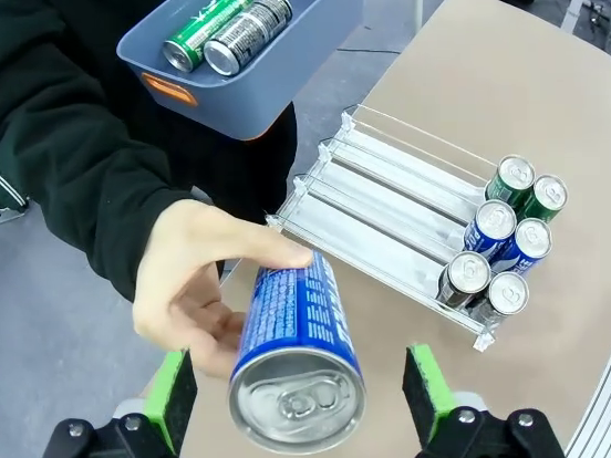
farther from lens, the blue beverage can @ <297, 366> or the dispenser lanes @ <387, 211> ... The dispenser lanes.
farther from lens, the dark can @ <249, 31> or point <286, 254> ... The dark can @ <249, 31>.
farther from lens, the green can @ <205, 29> or point <476, 375> ... Point <476, 375>.
farther from lens, point <321, 7> or point <107, 443> ... Point <321, 7>.
farther from lens, point <24, 209> or point <484, 145> ... Point <24, 209>.
